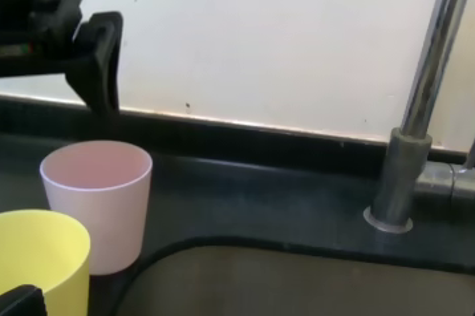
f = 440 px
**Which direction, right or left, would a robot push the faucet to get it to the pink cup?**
Left.

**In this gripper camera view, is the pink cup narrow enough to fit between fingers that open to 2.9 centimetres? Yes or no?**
No.

